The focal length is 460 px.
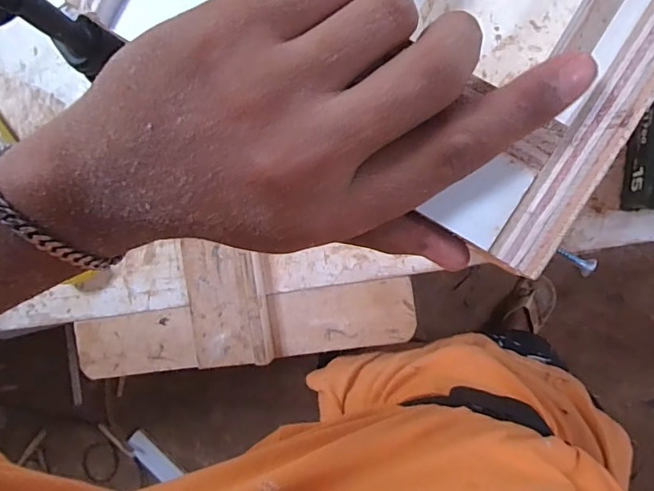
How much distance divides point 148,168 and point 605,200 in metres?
0.559

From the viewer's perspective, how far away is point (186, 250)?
25.13 inches

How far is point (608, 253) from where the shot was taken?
1257 millimetres

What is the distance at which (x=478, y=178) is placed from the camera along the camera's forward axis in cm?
15.1

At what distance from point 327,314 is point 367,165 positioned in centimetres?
49.5

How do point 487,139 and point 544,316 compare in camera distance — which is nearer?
point 487,139

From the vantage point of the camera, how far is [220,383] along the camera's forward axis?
5.147ft

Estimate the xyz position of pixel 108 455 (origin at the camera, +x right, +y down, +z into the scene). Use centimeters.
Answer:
(-70.1, 67.3, 151.2)

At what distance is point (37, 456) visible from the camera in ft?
5.015

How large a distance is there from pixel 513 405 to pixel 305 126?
0.402 meters

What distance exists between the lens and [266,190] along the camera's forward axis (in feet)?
0.444

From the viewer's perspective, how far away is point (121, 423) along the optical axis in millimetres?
1517

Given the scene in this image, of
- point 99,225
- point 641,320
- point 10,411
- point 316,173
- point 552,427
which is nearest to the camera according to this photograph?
point 316,173

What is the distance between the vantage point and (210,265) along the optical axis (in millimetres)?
631

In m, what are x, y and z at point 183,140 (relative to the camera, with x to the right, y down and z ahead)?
(-0.043, -0.031, 0.140)

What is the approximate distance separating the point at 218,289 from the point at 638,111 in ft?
1.821

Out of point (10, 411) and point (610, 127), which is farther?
point (10, 411)

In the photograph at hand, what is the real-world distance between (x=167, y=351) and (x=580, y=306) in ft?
3.805

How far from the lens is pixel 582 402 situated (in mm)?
558

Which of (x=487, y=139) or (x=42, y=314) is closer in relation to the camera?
(x=487, y=139)

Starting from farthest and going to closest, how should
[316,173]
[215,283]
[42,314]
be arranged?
[42,314] > [215,283] > [316,173]

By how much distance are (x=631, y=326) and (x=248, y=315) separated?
1.125 metres

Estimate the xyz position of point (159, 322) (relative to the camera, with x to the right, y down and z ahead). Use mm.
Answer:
(-235, 109, 661)
